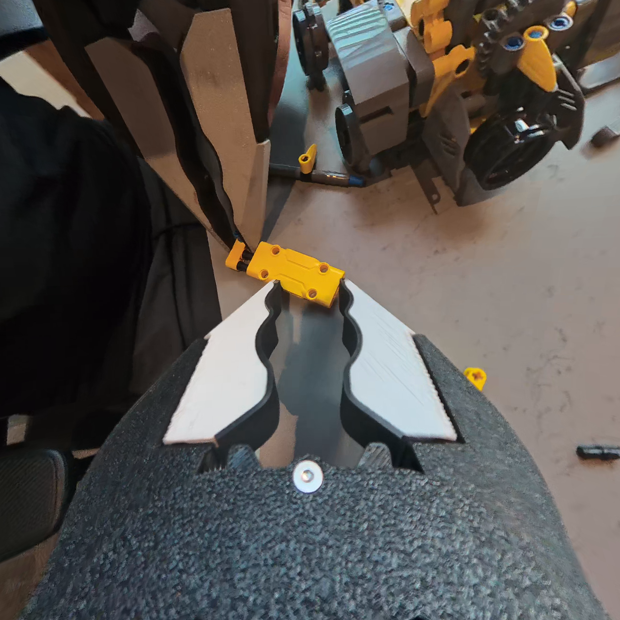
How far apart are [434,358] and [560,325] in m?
0.096

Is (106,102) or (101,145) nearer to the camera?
(106,102)

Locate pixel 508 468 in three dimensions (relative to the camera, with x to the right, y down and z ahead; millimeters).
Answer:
(43, 35, 57)

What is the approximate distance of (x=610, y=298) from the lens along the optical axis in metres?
0.128

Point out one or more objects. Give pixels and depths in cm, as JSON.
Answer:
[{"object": "toy vehicle", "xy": [436, 84], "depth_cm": 11.4}, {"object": "pale tabletop", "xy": [503, 268], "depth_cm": 14.0}]

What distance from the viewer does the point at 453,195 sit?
0.154 meters

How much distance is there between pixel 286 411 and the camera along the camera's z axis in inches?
5.75

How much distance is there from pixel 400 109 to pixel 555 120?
0.237 feet

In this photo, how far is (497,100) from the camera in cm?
11.3

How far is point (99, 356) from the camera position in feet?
0.914

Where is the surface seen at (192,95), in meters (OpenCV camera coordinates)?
(-0.049, -0.089, 0.108)

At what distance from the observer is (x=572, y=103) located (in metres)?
0.112

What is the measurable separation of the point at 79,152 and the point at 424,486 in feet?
1.157

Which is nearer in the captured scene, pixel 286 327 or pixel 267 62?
pixel 267 62

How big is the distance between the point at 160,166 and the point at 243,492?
0.148 metres

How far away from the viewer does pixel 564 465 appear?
0.119m

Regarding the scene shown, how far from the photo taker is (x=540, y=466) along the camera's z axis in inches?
4.73

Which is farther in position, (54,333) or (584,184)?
(54,333)
